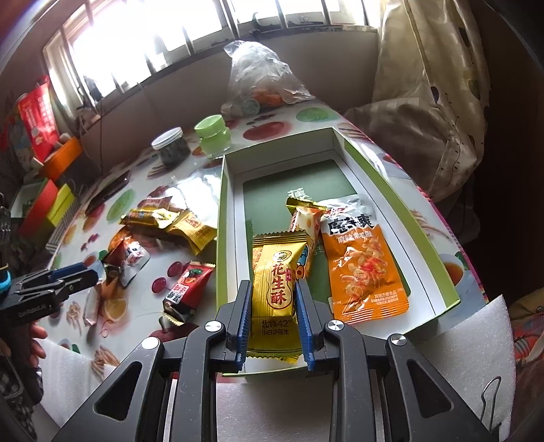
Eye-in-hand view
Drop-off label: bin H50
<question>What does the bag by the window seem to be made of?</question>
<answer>It looks like thin, clear plastic.</answer>
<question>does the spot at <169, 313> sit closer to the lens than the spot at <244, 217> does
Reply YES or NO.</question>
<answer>YES.</answer>
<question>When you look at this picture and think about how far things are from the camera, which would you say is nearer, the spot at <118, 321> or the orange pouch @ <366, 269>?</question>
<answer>The orange pouch @ <366, 269>.</answer>
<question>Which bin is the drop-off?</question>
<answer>Bin H50.</answer>
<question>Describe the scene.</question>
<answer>A black gripper reaches over a white and green box with snack packets in it, holding a shiny gold packet. More packets and two small lidded jars sit on a patterned tablecloth beside the box. Another gripper is partly visible at the left, and there is a bright window behind the table.</answer>
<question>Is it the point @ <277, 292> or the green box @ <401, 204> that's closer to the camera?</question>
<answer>The point @ <277, 292>.</answer>
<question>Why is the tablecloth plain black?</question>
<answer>It isn't; it's light with a colorful pattern.</answer>
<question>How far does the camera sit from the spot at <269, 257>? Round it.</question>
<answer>5 inches.</answer>
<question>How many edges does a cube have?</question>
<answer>A cube has twelve edges.</answer>
